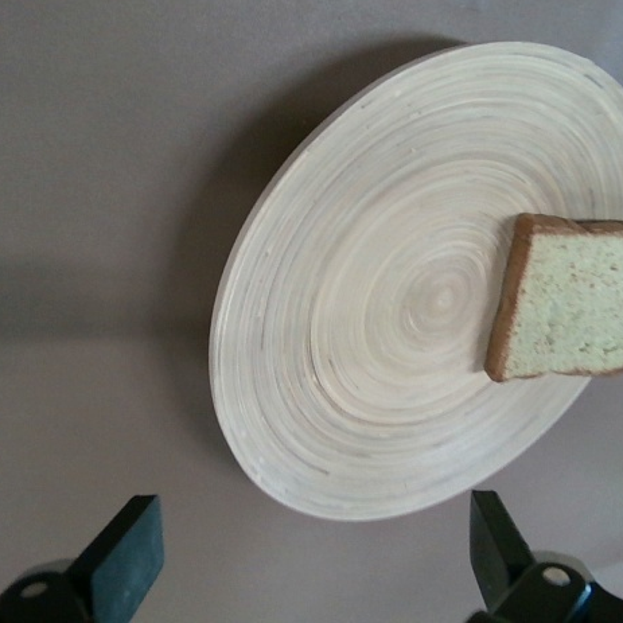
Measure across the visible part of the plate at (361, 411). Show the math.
True span ≈ 28.6 cm
Edge pixels: (326, 517), (522, 44)
Span in the image = √((522 - 326)² + (517 - 44)²) = 512 px
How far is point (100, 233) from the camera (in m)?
0.23
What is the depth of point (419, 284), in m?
0.32
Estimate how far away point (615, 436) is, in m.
0.55
